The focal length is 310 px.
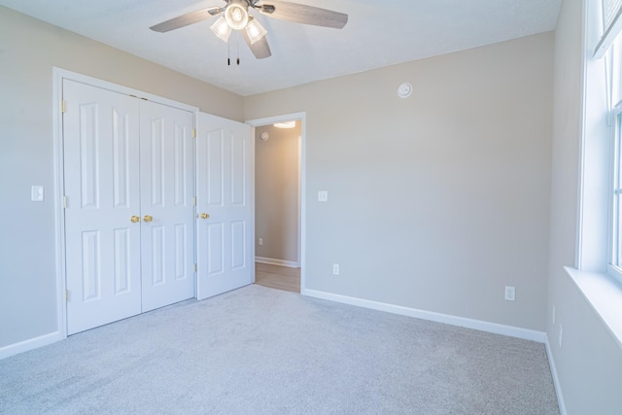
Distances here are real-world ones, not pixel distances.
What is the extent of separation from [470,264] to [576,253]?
126 cm

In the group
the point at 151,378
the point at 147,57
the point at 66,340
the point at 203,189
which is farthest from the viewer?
the point at 203,189

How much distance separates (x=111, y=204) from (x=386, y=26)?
279 cm

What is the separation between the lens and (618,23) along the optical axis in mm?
1096

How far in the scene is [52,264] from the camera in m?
2.42

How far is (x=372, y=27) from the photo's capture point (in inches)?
93.8

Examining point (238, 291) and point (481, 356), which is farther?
point (238, 291)

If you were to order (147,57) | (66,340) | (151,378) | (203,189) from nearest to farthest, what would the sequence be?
(151,378) < (66,340) < (147,57) < (203,189)

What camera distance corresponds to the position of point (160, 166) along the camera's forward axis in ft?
10.3

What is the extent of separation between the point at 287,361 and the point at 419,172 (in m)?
2.04

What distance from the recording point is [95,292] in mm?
2676

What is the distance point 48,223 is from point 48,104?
926 millimetres

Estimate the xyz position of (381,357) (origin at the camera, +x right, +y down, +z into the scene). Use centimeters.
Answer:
(51, 109, 222)

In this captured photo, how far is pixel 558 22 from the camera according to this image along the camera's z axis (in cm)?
221

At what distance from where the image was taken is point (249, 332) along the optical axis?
2.61m

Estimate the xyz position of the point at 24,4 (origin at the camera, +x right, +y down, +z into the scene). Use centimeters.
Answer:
(-200, -142, 213)

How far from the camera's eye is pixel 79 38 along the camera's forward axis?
2.53 m

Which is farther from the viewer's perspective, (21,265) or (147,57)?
(147,57)

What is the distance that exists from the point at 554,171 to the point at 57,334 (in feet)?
13.3

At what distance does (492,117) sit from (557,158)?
65 centimetres

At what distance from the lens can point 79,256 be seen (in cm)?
257

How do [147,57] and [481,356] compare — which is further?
[147,57]

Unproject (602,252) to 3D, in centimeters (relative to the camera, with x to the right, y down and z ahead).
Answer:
(136, 21, 142)
